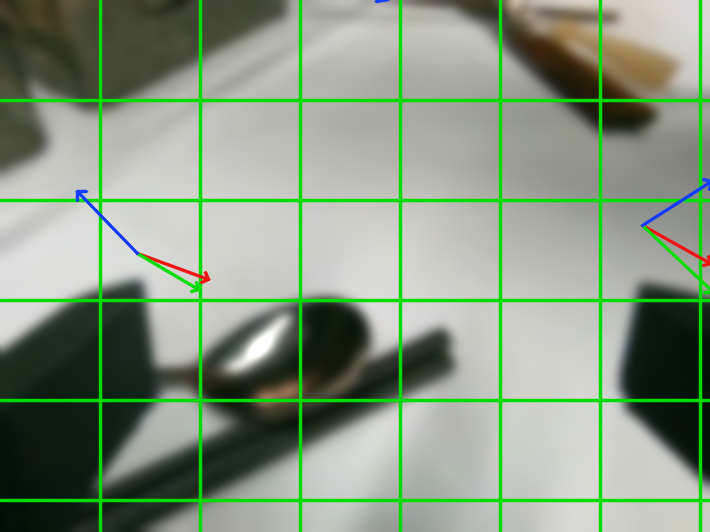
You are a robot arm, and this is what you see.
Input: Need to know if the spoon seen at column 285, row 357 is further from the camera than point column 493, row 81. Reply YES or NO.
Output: NO.
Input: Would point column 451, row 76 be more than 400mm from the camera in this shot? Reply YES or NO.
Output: NO.
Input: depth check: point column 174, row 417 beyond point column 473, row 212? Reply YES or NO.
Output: NO.
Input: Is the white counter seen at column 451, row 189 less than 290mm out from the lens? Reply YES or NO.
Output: YES.
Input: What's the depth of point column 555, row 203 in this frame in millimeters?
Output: Depth: 221mm.
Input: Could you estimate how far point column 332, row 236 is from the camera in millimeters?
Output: Looks like 185mm.
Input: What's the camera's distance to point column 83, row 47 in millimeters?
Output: The camera is 188mm from point column 83, row 47.
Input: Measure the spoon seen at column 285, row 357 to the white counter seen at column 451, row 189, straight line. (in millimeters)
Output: I get 118mm.
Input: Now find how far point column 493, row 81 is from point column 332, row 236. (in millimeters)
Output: Looks like 170mm.
